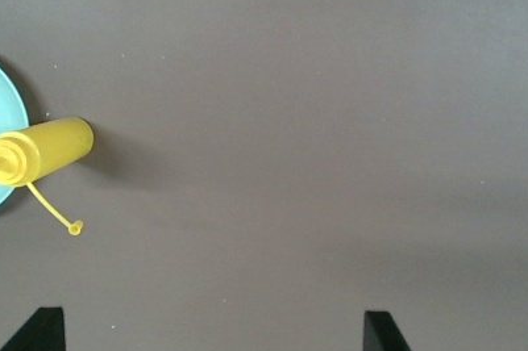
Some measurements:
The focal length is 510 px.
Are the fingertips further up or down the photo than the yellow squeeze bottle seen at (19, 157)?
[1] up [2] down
[2] down
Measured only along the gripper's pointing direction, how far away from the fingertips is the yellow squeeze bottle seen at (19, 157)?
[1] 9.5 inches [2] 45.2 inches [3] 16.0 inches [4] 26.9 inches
[1] 9.5 inches
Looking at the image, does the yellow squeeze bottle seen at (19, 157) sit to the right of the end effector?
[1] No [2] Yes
[1] No
